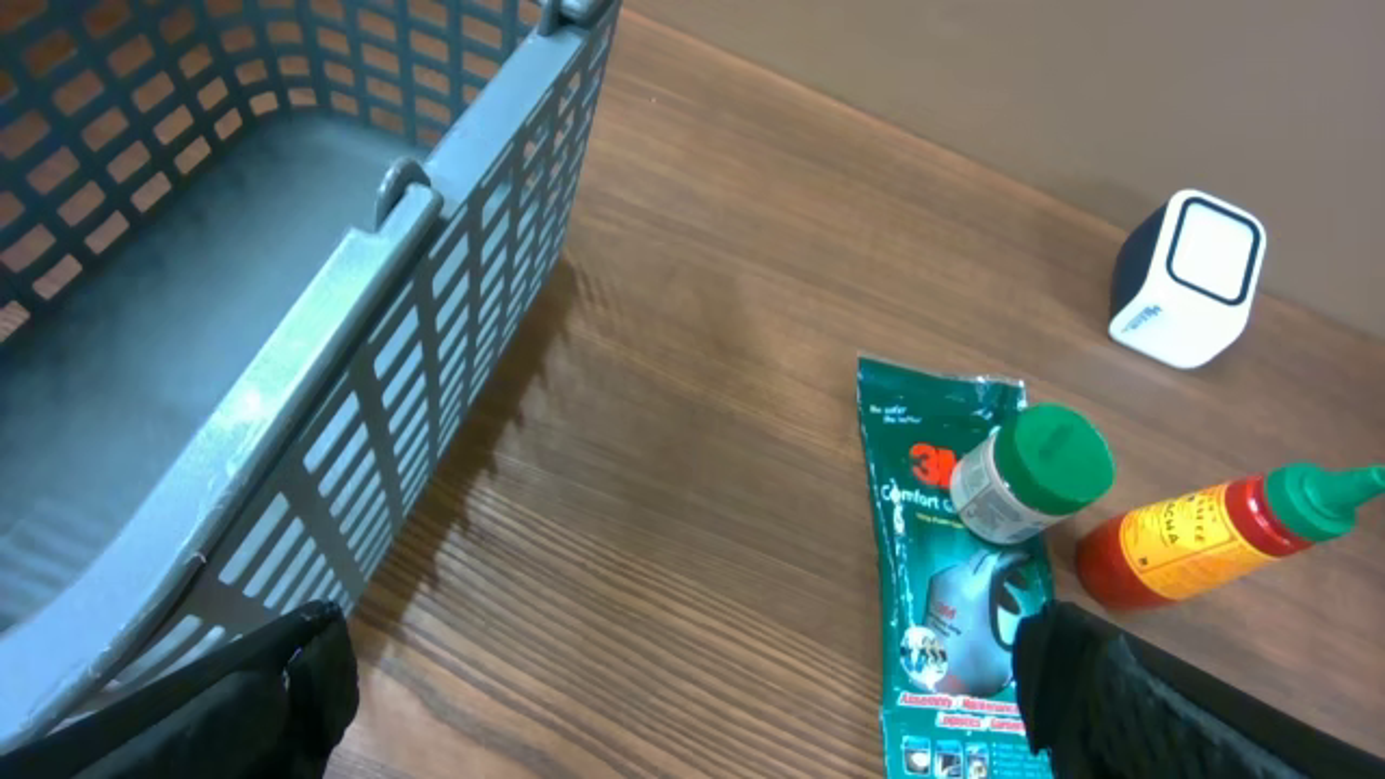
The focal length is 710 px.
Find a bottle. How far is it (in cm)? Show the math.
Position in the image: (1191, 542)
Edges: (1219, 486), (1248, 572)
Size in pixels = √((1248 − 1219)² + (572 − 486)²) = 91 px
True size ≈ 5.0 cm
Distance = focal length × true size / size in pixels = 710 × 5.0 / 91 = 39.0 cm
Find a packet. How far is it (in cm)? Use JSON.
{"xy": [964, 585], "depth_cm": 44.9}
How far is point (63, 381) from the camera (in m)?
0.393
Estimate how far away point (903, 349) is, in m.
0.555
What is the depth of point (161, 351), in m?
0.412
